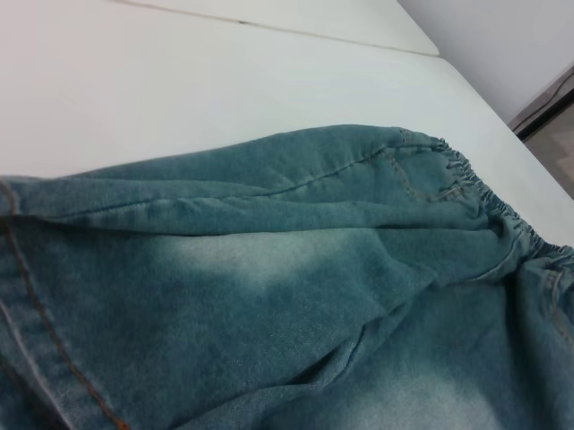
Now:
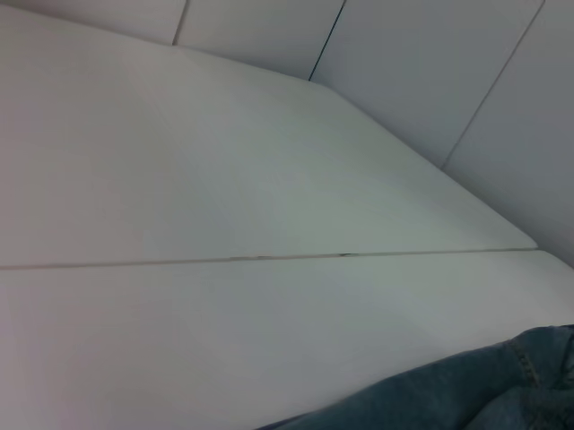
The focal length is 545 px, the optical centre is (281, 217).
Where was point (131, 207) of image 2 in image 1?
out of view
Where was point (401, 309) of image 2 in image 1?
[293, 84]
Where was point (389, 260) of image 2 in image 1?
[291, 38]
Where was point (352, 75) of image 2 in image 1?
out of view
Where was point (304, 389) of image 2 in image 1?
[184, 134]
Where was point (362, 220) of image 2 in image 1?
out of view
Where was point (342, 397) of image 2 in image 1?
[220, 146]
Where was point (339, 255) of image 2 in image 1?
[239, 23]
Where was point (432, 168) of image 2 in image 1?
out of view
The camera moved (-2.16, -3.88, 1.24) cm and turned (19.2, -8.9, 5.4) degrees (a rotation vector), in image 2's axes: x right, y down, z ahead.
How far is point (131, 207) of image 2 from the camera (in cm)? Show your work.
Match in image 1: out of view, so can't triangulate
Depth by eye: about 45.4 cm
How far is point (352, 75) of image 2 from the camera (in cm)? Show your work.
Match in image 1: out of view, so can't triangulate
Depth by eye: about 115.4 cm
